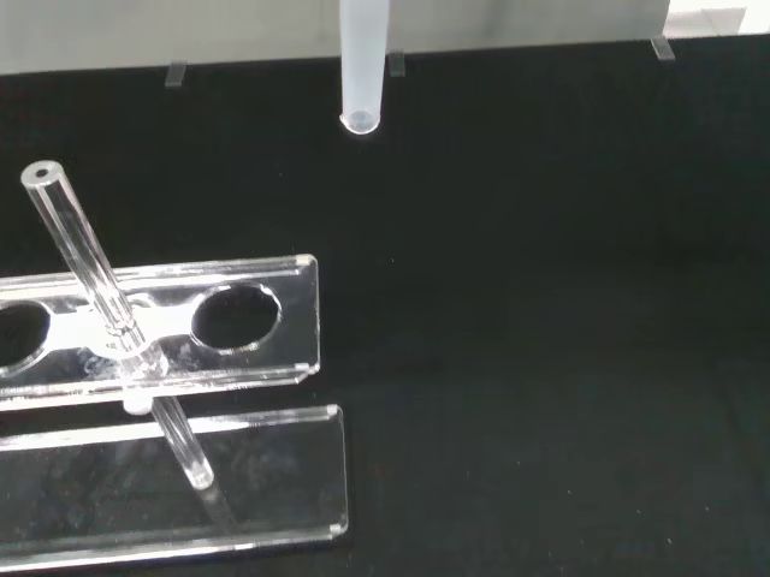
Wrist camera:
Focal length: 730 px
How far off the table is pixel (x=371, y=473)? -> 0.0 cm
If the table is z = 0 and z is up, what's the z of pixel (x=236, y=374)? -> 18.8 cm
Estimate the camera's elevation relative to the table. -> 47.9 cm
